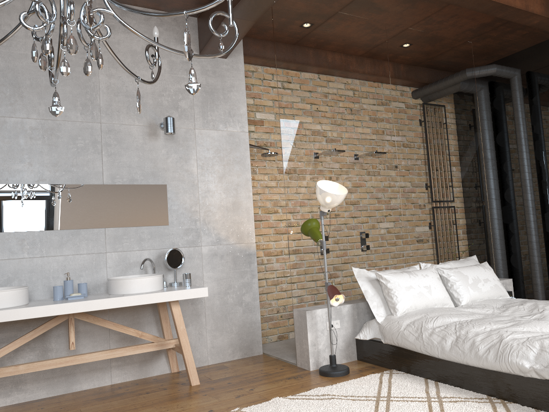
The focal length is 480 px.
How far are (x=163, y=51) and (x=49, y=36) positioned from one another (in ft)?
8.91

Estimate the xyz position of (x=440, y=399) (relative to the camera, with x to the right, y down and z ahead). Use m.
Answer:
(1.08, 1.25, 3.08)

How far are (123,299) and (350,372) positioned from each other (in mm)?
1893

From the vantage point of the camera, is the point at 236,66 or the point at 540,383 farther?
the point at 236,66

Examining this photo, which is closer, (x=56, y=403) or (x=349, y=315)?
(x=56, y=403)

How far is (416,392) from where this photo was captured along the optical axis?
3.24m

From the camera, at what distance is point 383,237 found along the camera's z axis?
4796mm

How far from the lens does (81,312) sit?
3676 millimetres

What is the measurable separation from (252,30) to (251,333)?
3155 mm

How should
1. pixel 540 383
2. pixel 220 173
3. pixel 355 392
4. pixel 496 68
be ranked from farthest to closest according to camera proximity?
1. pixel 496 68
2. pixel 220 173
3. pixel 355 392
4. pixel 540 383

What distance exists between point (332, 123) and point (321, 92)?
321mm

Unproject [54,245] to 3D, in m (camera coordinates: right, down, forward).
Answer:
(-1.79, 0.33, 3.88)

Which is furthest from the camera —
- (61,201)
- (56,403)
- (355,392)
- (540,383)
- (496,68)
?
(496,68)

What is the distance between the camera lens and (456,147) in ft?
18.0

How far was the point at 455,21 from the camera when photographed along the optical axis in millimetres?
5219

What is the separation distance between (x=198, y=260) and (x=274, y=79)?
241cm

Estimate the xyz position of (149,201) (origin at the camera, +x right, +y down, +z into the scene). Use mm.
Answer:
(-1129, -36, 4288)

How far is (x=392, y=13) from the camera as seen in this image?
16.2 ft

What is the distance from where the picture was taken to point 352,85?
4.80m

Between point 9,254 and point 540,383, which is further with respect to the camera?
point 9,254

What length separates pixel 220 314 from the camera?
4.52 metres

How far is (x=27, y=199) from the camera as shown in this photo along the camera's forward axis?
3804 mm

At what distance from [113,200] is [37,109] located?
0.95 meters
